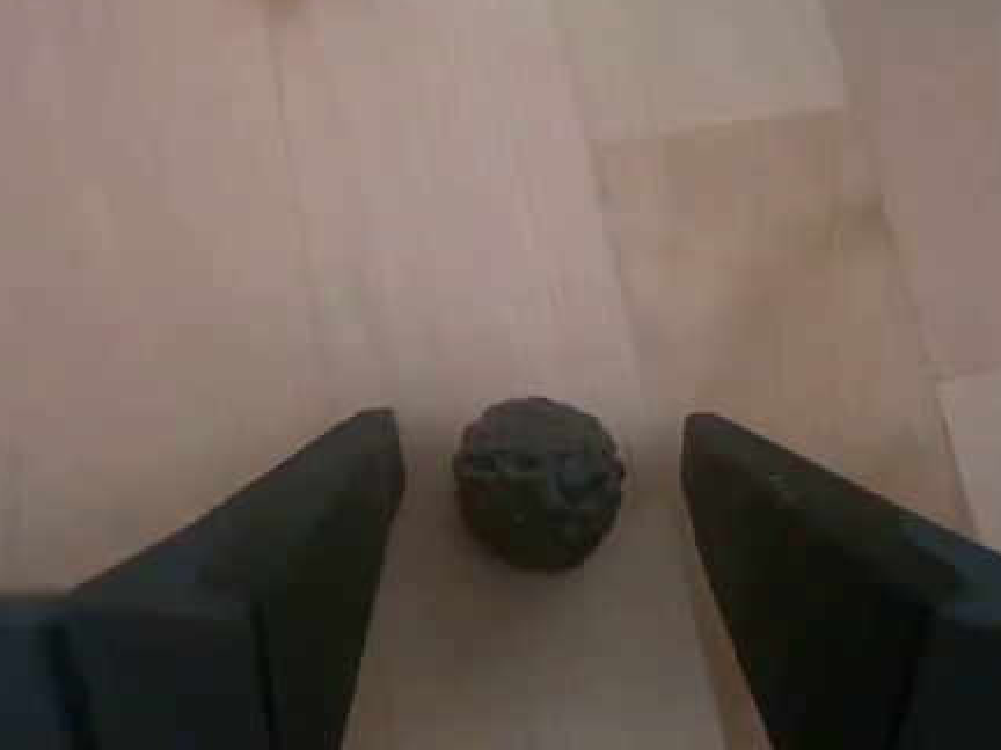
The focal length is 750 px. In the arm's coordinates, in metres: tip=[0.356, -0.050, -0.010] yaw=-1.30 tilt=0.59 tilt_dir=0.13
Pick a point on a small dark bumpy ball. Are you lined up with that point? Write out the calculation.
Small dark bumpy ball: at (536, 464)
Where the gripper would land: (542, 456)
Error right in the picture ≈ -0.002 m
Error up in the picture ≈ -0.001 m
Picture right, in the arm's axes = (cos(yaw), sin(yaw)) = (cos(-1.30), sin(-1.30)) = (0.267, -0.964)
Picture up, in the arm's axes = (-sin(yaw), cos(yaw)) = (0.964, 0.267)
Move = error right * picture right + error up * picture up = -0.002 * (0.267, -0.964) + (-0.001) * (0.964, 0.267) = (-0.001, 0.002) m
New position = tip + move = (0.356, -0.050) + (-0.001, 0.002) = (0.355, -0.048) m
Length of the move = sqrt((-0.001)^2 + 0.002^2) = 0.002 m
Lined up (within 0.02 m)? 0.002 < 0.02, so yes
